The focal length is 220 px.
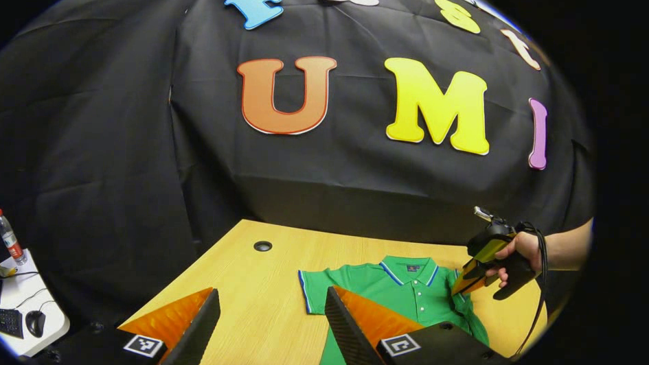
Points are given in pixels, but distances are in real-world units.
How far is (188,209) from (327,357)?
2.227ft

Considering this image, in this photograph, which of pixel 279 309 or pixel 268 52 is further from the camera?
pixel 268 52

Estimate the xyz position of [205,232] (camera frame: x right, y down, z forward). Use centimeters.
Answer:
(-43.5, 20.5, 70.0)

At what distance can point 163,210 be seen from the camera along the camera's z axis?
0.558 meters

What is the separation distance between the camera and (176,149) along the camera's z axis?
0.591 m

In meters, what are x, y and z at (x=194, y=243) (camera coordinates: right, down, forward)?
(-0.487, 0.258, 0.693)

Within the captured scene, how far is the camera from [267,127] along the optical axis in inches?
24.08

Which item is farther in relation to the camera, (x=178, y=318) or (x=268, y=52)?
(x=268, y=52)

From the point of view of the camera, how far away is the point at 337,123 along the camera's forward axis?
1.951 ft

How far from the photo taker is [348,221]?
66.8 centimetres

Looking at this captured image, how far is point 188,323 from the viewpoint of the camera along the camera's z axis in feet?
0.237

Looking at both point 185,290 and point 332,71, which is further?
point 332,71

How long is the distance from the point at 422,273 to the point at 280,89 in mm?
687

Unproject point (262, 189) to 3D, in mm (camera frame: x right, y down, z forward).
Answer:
(-191, 24, 662)

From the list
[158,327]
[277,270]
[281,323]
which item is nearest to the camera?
[158,327]

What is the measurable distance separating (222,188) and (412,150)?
609 millimetres

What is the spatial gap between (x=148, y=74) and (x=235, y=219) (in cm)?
65.7

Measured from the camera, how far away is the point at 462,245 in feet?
2.107

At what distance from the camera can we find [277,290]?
39.9 centimetres

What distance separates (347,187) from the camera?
0.630 m

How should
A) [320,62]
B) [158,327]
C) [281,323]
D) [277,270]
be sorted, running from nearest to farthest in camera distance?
[158,327]
[281,323]
[277,270]
[320,62]

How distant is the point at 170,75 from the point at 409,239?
1.002 m

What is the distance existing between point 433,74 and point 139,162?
36.21 inches
